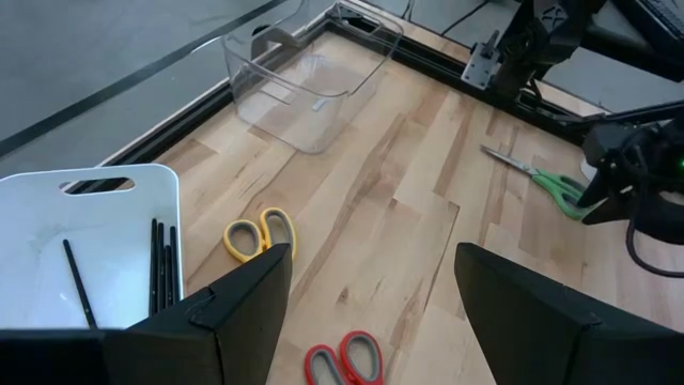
By how much does the camera's distance to pixel (546, 114) exceed its distance to pixel (304, 339)? 299 millimetres
